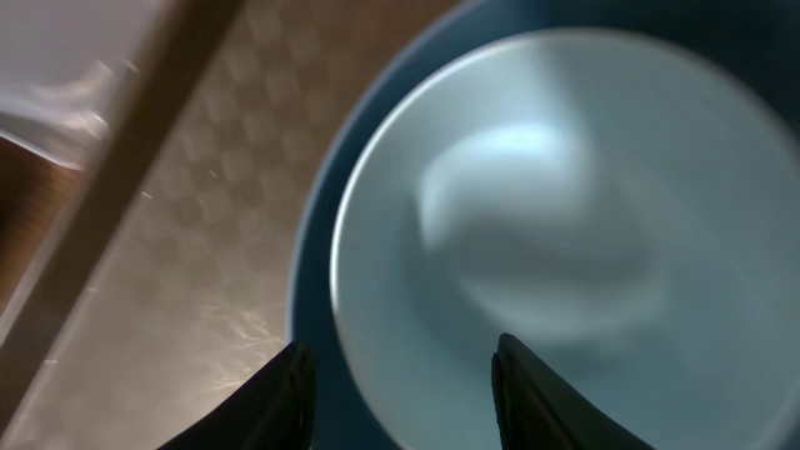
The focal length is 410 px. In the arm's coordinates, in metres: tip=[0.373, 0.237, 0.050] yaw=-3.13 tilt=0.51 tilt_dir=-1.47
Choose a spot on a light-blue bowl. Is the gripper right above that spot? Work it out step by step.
Light-blue bowl: pixel (549, 214)
Going straight down, the gripper lands at: (401, 338)
Gap right in the picture: about 0.052 m
Gap up in the picture: about 0.042 m
Picture right, in the arm's axes = (cos(yaw), sin(yaw)) = (cos(-3.13), sin(-3.13)) = (-1.000, -0.012)
Picture up, in the arm's axes = (-sin(yaw), cos(yaw)) = (0.012, -1.000)
Move = gap right * picture right + gap up * picture up = 0.052 * (-1.000, -0.012) + 0.042 * (0.012, -1.000) = (-0.051, -0.043) m
New position = tip + move = (0.373, 0.237) + (-0.051, -0.043) = (0.322, 0.194) m
Length of the move = sqrt((-0.051)^2 + (-0.043)^2) = 0.067 m
Lined up (within 0.02 m)? 0.067 >= 0.02, so no
